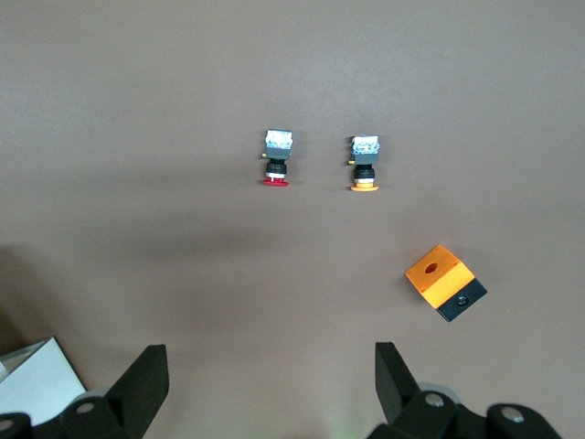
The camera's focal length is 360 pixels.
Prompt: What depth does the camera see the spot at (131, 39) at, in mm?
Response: It's 470 millimeters away.

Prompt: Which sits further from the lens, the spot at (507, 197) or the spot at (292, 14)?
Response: That's the spot at (507, 197).

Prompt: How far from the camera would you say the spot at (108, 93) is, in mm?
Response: I'd say 488 millimeters.

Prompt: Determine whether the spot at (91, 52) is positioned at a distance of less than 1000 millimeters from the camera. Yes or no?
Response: yes

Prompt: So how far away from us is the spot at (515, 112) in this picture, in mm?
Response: 504 millimeters from the camera.

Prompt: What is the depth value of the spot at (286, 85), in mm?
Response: About 489 millimeters from the camera.

